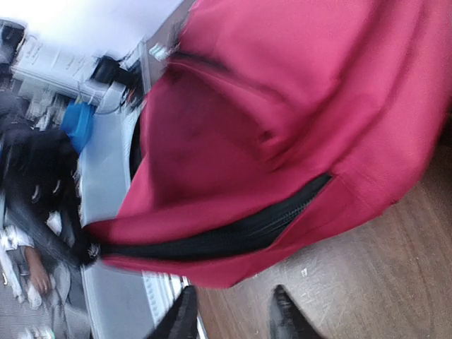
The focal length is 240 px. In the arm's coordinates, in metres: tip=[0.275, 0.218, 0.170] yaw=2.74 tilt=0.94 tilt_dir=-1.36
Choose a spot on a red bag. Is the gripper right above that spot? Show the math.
Red bag: pixel (296, 99)
Spot straight below the gripper: (333, 259)
Error right in the picture ≈ 0.018 m, after correcting for the viewing angle (in raw pixels, the point is left of the landing spot)
Error up in the picture ≈ 0.114 m
Picture right, in the arm's axes = (cos(yaw), sin(yaw)) = (cos(2.74), sin(2.74)) = (-0.920, 0.391)
Picture up, in the arm's axes = (-sin(yaw), cos(yaw)) = (-0.391, -0.920)
Move = error right * picture right + error up * picture up = 0.018 * (-0.920, 0.391) + 0.114 * (-0.391, -0.920) = (-0.061, -0.098) m
New position = tip + move = (0.275, 0.218) + (-0.061, -0.098) = (0.214, 0.120) m
Length of the move = sqrt((-0.061)^2 + (-0.098)^2) = 0.115 m
Lined up (within 0.02 m)? 0.115 >= 0.02, so no
